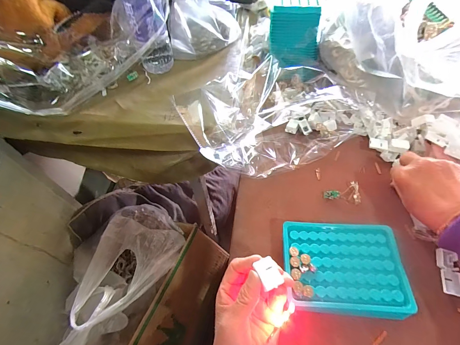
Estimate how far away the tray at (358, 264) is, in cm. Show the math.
Endpoints: (285, 270), (405, 270)
Real span: about 14.2 cm
Span in the image = 405 - 285 = 120 px
Focal length: about 250 px
Distance = focal length * real span / span in the image = 250 * 14.2 / 120 = 29.6 cm
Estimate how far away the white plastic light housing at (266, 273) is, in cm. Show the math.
Endpoints: (261, 258), (276, 288)
Real span: about 3.1 cm
Span in the image = sqrt((276 - 261)^2 + (288 - 258)^2) = 34 px
Distance = focal length * real span / span in the image = 250 * 3.1 / 34 = 22.8 cm
